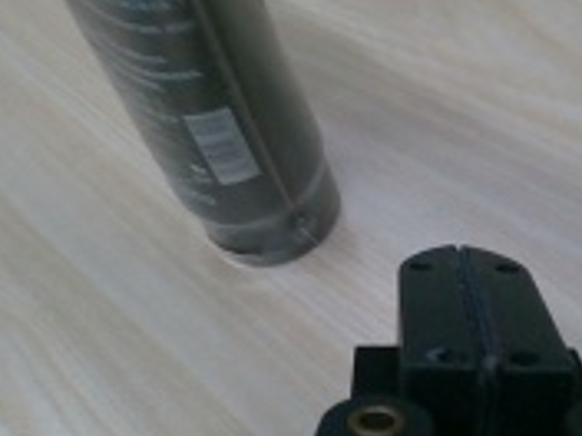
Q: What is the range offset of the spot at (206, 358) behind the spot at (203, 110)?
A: roughly 4.2 cm
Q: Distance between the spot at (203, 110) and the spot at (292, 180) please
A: roughly 3.4 cm
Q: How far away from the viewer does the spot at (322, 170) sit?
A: roughly 17.9 cm
